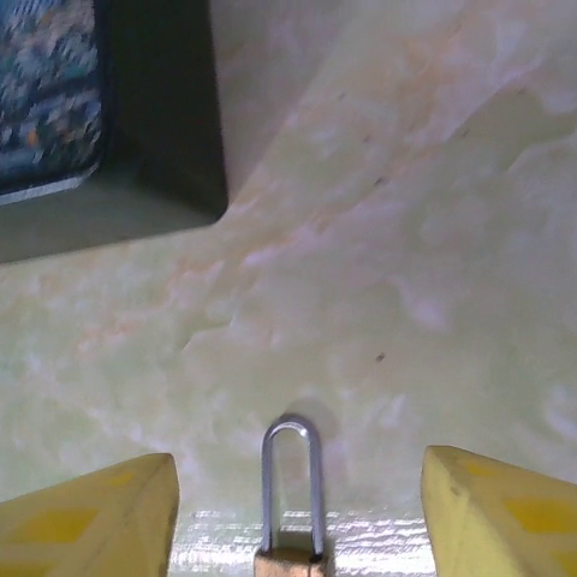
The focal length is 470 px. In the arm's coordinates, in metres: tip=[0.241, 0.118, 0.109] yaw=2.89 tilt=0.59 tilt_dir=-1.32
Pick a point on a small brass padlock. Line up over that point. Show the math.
Small brass padlock: pixel (302, 559)
Going straight down, the gripper lands at: (376, 396)
Offset right in the image ≈ -0.032 m
Offset up in the image ≈ -0.067 m
Image right, in the arm's axes = (cos(yaw), sin(yaw)) = (cos(2.89), sin(2.89)) = (-0.969, 0.249)
Image up, in the arm's axes = (-sin(yaw), cos(yaw)) = (-0.249, -0.969)
Move = offset right · image right + offset up · image up = -0.032 · (-0.969, 0.249) + (-0.067) · (-0.249, -0.969) = (0.048, 0.057) m
New position = tip + move = (0.241, 0.118) + (0.048, 0.057) = (0.289, 0.175) m
Length of the move = √(0.048² + 0.057²) = 0.075 m
Lined up before moving (within 0.02 m)? 0.075 ≥ 0.02, so no
